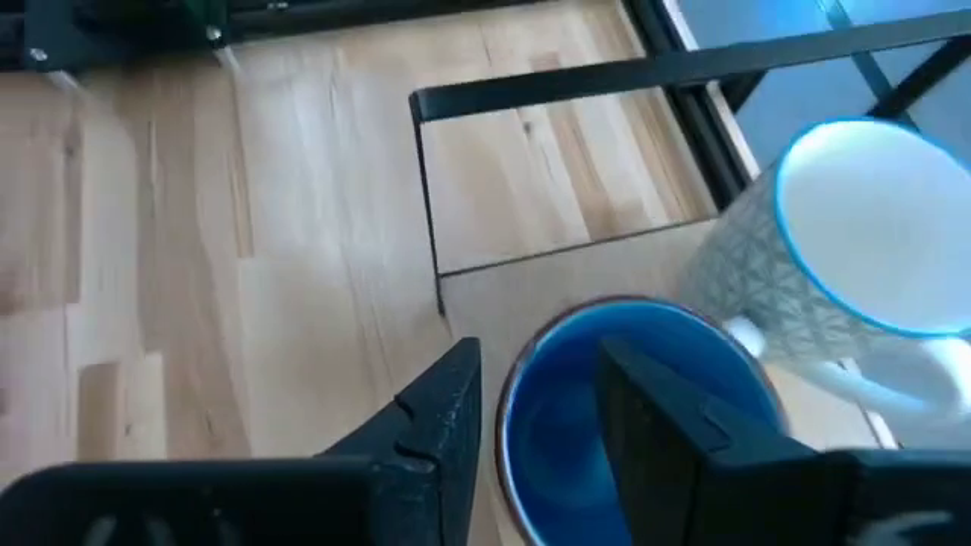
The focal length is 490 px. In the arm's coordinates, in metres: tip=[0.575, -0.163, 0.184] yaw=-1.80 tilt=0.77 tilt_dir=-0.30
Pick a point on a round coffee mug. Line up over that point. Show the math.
Round coffee mug: pixel (827, 272)
Going straight down, the gripper lands at: (523, 385)
Offset right in the image ≈ 0.103 m
Offset up in the image ≈ 0.039 m
Image right, in the arm's axes = (cos(yaw), sin(yaw)) = (cos(-1.80), sin(-1.80)) = (-0.227, -0.974)
Image up, in the arm's axes = (-sin(yaw), cos(yaw)) = (0.974, -0.227)
Move = offset right * image right + offset up * image up = 0.103 * (-0.227, -0.974) + 0.039 * (0.974, -0.227) = (0.015, -0.109) m
Target = tip + move = (0.575, -0.163) + (0.015, -0.109) = (0.590, -0.272) m
Length of the move = sqrt(0.015^2 + (-0.109)^2) = 0.110 m
Lined up before moving (within 0.02 m)? 0.110 >= 0.02, so no
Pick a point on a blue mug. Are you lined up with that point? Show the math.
Blue mug: pixel (648, 325)
Going straight down, the gripper lands at: (523, 385)
Offset right in the image ≈ 0.041 m
Offset up in the image ≈ 0.021 m
Image right, in the arm's axes = (cos(yaw), sin(yaw)) = (cos(-1.80), sin(-1.80)) = (-0.227, -0.974)
Image up, in the arm's axes = (-sin(yaw), cos(yaw)) = (0.974, -0.227)
Move = offset right * image right + offset up * image up = 0.041 * (-0.227, -0.974) + 0.021 * (0.974, -0.227) = (0.011, -0.045) m
Target = tip + move = (0.575, -0.163) + (0.011, -0.045) = (0.586, -0.208) m
Length of the move = sqrt(0.011^2 + (-0.045)^2) = 0.046 m
Lined up (within 0.02 m)? 0.046 >= 0.02, so no
